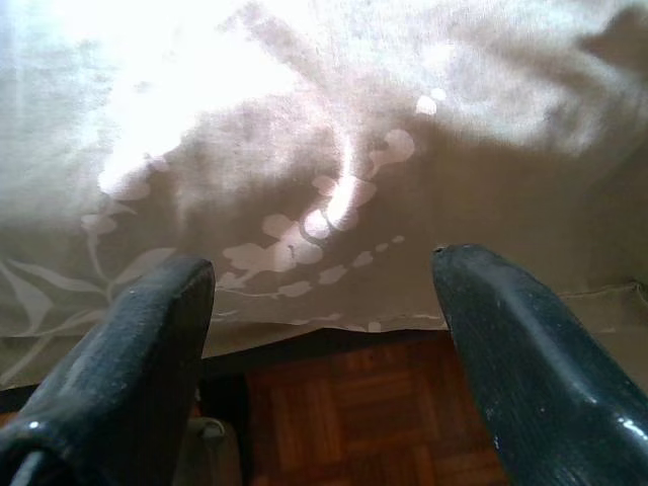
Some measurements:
(1) Could you check if the point at 486,320 is closer to the camera than 10 centimeters? Write 1 for yes and 0 for no.
Solution: 1
(2) How far off is the point at 336,168 from whoever took this picture? I need it in cm. Number only.
Solution: 14.8
(3) What's the distance to the point at 484,54 from the camera position? I need it in cm. Number only.
Solution: 14.2
(4) What's the depth of the point at 430,25 in this frame? I need it in cm. Number only.
Solution: 14.0
(5) the depth at the point at 19,105? I need it in cm. Number only.
Solution: 13.5
(6) If I'm looking through this camera, how far away is the point at 53,166? I need it in cm. Number only.
Solution: 14.0
(7) Find the depth of the point at 359,48. I need it in cm. Number only.
Solution: 14.0
